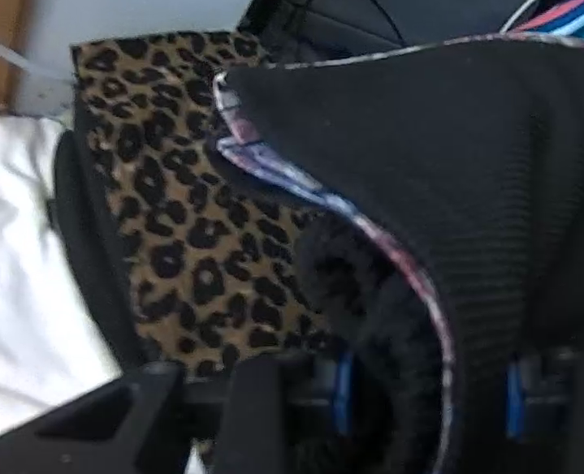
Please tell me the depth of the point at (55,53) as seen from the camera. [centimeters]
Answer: 43.8 cm
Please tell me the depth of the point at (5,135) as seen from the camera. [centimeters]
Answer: 38.5 cm
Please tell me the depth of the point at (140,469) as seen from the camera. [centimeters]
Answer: 7.4 cm
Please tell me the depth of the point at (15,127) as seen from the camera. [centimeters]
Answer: 39.5 cm
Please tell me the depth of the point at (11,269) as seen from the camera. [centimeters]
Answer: 31.8 cm
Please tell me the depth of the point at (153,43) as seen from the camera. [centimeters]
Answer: 39.4 cm
